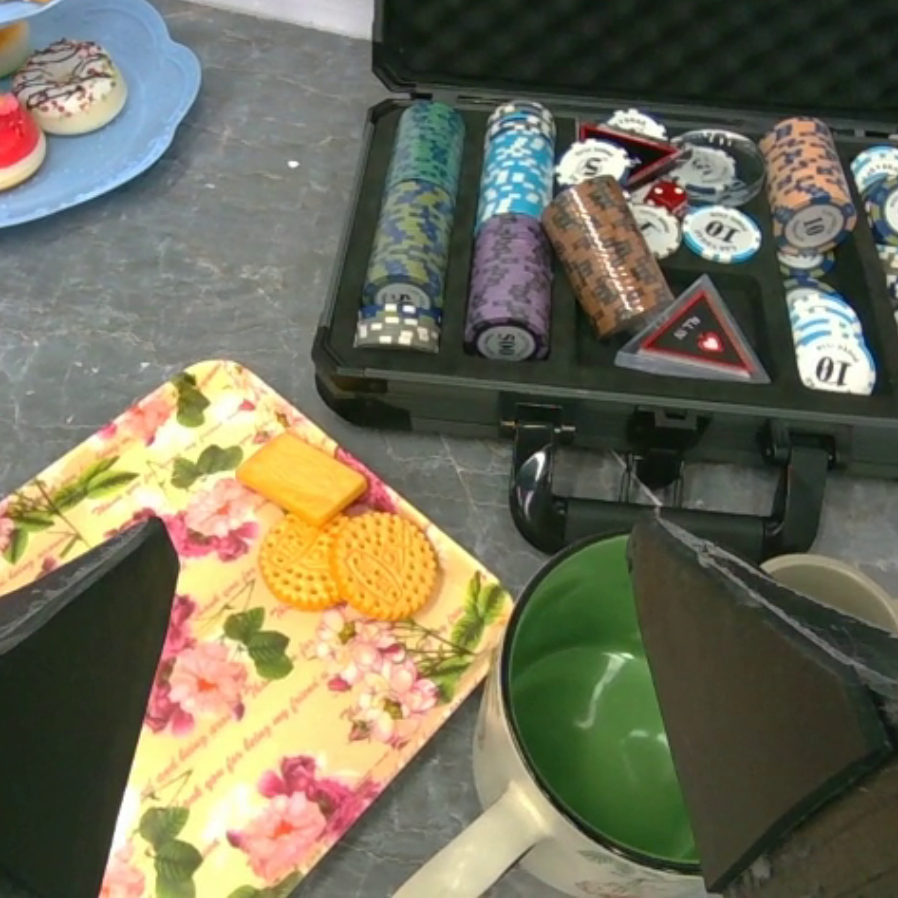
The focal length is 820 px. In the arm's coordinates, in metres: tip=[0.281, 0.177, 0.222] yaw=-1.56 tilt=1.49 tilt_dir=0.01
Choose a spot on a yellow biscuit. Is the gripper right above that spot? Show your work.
Yellow biscuit: at (382, 555)
Spot straight below the gripper: (402, 791)
Error right in the picture ≈ -0.010 m
Error up in the picture ≈ 0.091 m
Picture right, in the arm's axes = (cos(yaw), sin(yaw)) = (cos(-1.56), sin(-1.56)) = (0.011, -1.000)
Picture up, in the arm's axes = (-sin(yaw), cos(yaw)) = (1.000, 0.011)
Move = error right × picture right + error up × picture up = -0.010 × (0.011, -1.000) + 0.091 × (1.000, 0.011) = (0.091, 0.011) m
Goal = tip + move = (0.281, 0.177) + (0.091, 0.011) = (0.372, 0.188) m
Length of the move = √(0.091² + 0.011²) = 0.092 m
Lined up (within 0.02 m)? 0.092 ≥ 0.02, so no
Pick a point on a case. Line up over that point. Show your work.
Case: at (729, 57)
Spot straight below the gripper: (402, 791)
Error right in the picture ≈ 0.184 m
Error up in the picture ≈ 0.375 m
Picture right, in the arm's axes = (cos(yaw), sin(yaw)) = (cos(-1.56), sin(-1.56)) = (0.011, -1.000)
Picture up, in the arm's axes = (-sin(yaw), cos(yaw)) = (1.000, 0.011)
Move = error right × picture right + error up × picture up = 0.184 × (0.011, -1.000) + 0.375 × (1.000, 0.011) = (0.377, -0.180) m
Goal = tip + move = (0.281, 0.177) + (0.377, -0.180) = (0.658, -0.003) m
Length of the move = √(0.377² + (-0.180)²) = 0.418 m
Lined up before the move (within 0.02 m)? 0.418 ≥ 0.02, so no
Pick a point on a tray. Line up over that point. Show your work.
Tray: at (287, 731)
Spot straight below the gripper: (402, 791)
Error right in the picture ≈ -0.048 m
Error up in the picture ≈ 0.023 m
Picture right, in the arm's axes = (cos(yaw), sin(yaw)) = (cos(-1.56), sin(-1.56)) = (0.011, -1.000)
Picture up, in the arm's axes = (-sin(yaw), cos(yaw)) = (1.000, 0.011)
Move = error right × picture right + error up × picture up = -0.048 × (0.011, -1.000) + 0.023 × (1.000, 0.011) = (0.022, 0.048) m
Goal = tip + move = (0.281, 0.177) + (0.022, 0.048) = (0.303, 0.225) m
Length of the move = √(0.022² + 0.048²) = 0.053 m
Lined up before the move (within 0.02 m)? 0.053 ≥ 0.02, so no
